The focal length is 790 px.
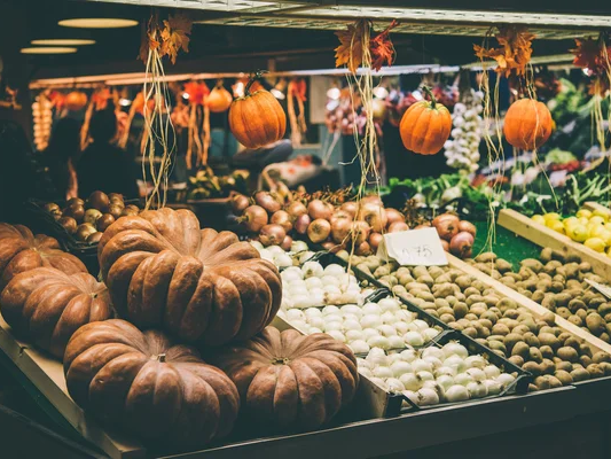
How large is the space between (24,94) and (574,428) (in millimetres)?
7028

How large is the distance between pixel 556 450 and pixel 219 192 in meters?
4.39

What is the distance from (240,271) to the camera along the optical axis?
3.00 m

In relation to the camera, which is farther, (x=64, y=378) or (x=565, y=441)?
(x=565, y=441)

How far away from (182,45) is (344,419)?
1685 millimetres

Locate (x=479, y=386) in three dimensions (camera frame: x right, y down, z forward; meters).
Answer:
(0.77, 0.69, 3.51)

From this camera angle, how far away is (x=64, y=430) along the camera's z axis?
9.95 feet

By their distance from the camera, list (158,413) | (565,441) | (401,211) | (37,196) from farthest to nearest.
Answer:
(401,211) → (37,196) → (565,441) → (158,413)

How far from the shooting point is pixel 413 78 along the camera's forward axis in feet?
21.5

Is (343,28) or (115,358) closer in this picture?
(115,358)

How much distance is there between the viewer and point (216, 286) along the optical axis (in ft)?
9.58

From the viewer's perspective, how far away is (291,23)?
12.2 feet

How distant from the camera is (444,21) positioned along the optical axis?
3.80 m

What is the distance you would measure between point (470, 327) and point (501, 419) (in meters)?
0.61

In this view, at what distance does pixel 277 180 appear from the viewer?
9191 millimetres

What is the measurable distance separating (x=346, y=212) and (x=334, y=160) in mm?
8429

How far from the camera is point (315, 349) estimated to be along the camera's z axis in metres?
3.16

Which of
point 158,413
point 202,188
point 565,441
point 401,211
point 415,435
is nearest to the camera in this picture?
point 158,413

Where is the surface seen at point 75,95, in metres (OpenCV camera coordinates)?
(-2.96, -1.71, 10.05)

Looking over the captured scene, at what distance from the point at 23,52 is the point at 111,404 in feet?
21.7

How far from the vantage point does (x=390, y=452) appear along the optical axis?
3160 mm

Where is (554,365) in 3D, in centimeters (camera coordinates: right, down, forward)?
(122, 67, 389)
